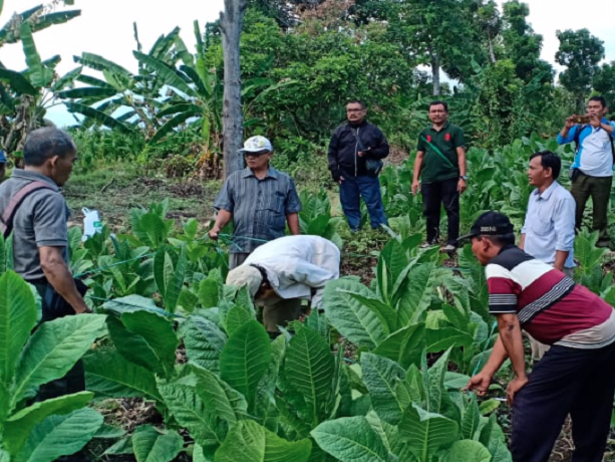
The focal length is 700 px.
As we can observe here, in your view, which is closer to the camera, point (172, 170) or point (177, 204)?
point (177, 204)

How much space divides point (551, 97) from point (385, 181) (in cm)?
1895

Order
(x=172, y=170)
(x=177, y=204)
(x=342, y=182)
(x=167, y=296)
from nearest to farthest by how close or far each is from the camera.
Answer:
(x=167, y=296)
(x=342, y=182)
(x=177, y=204)
(x=172, y=170)

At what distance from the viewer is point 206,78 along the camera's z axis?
1328cm

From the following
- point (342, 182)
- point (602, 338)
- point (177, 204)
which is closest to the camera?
point (602, 338)

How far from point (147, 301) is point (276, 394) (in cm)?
100

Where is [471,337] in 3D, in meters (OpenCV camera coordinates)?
(0.88, 0.57, 3.72)

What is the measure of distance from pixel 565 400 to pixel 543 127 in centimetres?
2053

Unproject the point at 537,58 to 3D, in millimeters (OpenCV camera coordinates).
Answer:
(9801, -7339, 29601)

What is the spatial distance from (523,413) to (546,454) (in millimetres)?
205

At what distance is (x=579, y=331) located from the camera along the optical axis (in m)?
3.11

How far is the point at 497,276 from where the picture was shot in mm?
3175

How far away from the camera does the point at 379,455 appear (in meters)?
2.33

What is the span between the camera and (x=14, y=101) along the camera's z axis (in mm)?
12920

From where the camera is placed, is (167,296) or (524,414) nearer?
(524,414)

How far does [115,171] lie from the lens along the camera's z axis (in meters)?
14.2

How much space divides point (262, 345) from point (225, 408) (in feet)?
0.82

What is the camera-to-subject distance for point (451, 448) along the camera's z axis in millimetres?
2271

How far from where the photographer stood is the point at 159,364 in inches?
130

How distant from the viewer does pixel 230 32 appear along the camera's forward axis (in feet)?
26.5

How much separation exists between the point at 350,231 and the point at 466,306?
3.65m

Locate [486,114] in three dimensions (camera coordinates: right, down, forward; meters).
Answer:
(4.96, -3.22, 19.30)

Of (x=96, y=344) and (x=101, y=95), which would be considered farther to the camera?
(x=101, y=95)
